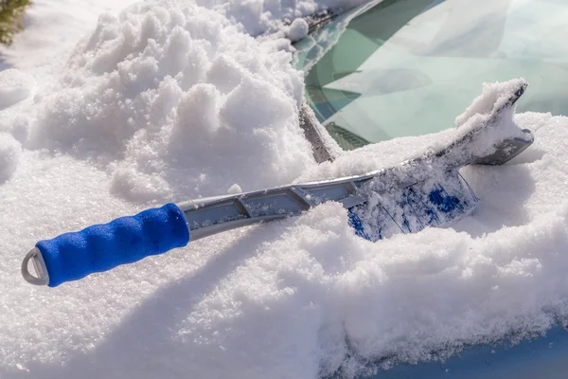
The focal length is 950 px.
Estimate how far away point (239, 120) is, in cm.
86.7
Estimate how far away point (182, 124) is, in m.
0.867
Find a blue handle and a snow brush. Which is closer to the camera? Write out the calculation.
Blue handle: pixel (114, 243), depth ~ 70.1 cm
Snow brush: pixel (359, 194), depth ~ 82.8 cm
Compare the depths: 70.1 < 82.8
Answer: blue handle
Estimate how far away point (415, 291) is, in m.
0.751
